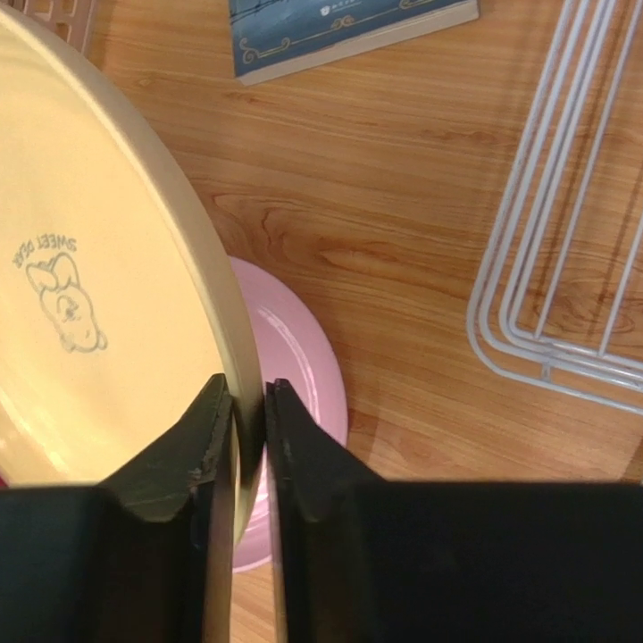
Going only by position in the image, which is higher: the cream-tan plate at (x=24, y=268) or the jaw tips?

In the image, the cream-tan plate at (x=24, y=268) appears higher than the jaw tips.

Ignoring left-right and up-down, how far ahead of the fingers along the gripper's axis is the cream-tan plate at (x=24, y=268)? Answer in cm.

Approximately 6.9 centimetres.

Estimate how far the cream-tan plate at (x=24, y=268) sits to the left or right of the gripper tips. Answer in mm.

85 millimetres to the left, more or less.

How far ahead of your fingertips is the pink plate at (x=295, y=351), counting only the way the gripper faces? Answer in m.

That'd be 0.121 metres.

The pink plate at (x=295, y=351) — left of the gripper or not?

no

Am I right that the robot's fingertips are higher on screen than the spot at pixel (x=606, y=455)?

Yes.

